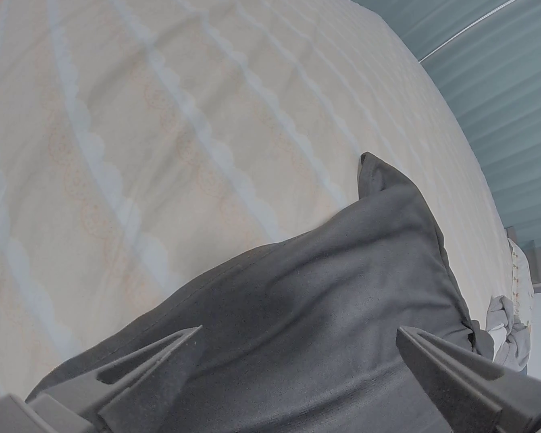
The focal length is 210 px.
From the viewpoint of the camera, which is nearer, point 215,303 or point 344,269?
point 215,303

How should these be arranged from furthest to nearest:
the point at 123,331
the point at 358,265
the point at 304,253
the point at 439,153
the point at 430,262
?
1. the point at 439,153
2. the point at 430,262
3. the point at 358,265
4. the point at 304,253
5. the point at 123,331

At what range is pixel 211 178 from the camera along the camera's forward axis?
0.466 ft

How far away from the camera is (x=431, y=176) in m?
0.310

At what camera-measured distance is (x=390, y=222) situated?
0.639ft

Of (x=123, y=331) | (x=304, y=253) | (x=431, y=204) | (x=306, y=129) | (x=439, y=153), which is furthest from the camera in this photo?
(x=439, y=153)

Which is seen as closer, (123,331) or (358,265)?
(123,331)

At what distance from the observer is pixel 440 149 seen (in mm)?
393

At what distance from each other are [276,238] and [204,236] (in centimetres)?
5.0

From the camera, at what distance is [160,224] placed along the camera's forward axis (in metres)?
0.119

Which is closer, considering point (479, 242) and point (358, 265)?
point (358, 265)

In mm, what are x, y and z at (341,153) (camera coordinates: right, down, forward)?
(73, -67, 208)

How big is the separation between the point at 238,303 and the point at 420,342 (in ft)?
0.314

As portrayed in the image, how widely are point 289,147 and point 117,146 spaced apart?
5.20 inches

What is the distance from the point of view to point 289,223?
0.518 feet

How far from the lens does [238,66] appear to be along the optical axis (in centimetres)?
18.3

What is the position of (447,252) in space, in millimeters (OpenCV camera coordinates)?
(288, 56, 266)

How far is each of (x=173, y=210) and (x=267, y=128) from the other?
104mm

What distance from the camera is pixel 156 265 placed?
112mm

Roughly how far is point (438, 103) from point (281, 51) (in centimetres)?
75.9

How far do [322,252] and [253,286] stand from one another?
59 millimetres

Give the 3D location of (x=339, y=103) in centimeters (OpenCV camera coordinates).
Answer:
(8.3, -14.3, 23.7)

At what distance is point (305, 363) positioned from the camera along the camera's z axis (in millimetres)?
124
